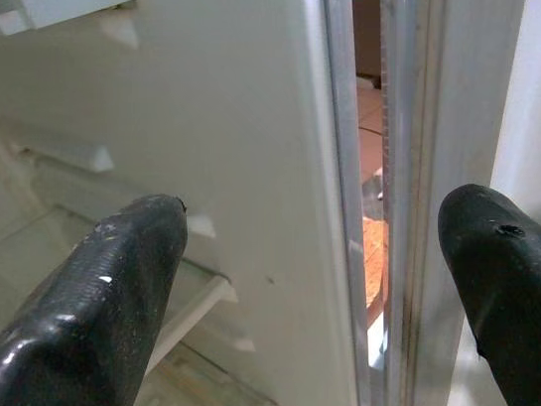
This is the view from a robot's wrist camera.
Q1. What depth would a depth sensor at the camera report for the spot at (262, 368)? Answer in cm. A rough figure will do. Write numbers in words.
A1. Thirty-two centimetres

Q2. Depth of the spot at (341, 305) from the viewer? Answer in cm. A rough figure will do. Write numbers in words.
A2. Twenty-two centimetres

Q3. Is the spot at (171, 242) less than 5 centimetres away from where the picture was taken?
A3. No

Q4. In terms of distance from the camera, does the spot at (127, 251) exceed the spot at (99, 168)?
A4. No

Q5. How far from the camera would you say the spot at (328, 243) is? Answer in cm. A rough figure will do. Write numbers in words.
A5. Twenty centimetres

